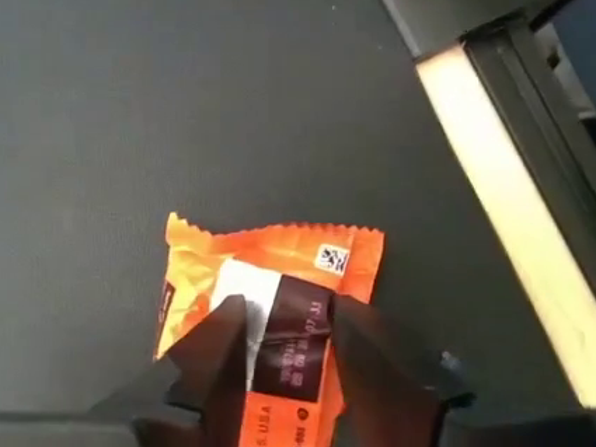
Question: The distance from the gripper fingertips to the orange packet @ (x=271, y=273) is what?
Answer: About 0.6 inches.

